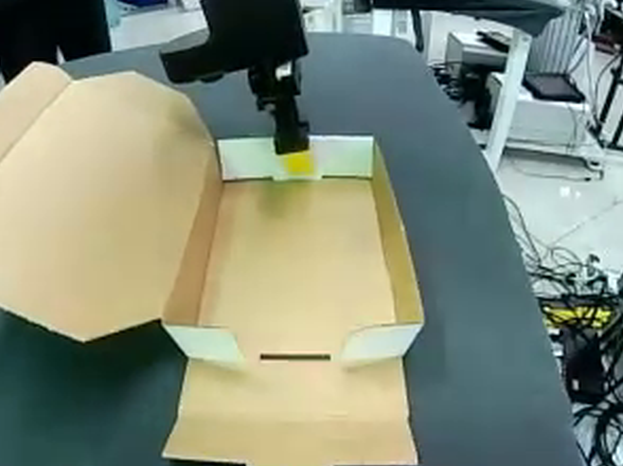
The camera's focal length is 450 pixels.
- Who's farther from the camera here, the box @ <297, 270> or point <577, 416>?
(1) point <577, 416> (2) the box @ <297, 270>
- (1) point <577, 416>
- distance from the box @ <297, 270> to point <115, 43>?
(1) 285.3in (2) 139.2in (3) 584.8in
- (2) 139.2in
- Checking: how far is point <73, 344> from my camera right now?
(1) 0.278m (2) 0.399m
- (1) 0.278m
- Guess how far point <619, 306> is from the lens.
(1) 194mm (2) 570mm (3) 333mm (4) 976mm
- (4) 976mm
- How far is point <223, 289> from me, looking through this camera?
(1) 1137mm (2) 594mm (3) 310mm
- (3) 310mm
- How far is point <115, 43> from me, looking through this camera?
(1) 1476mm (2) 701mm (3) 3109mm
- (3) 3109mm
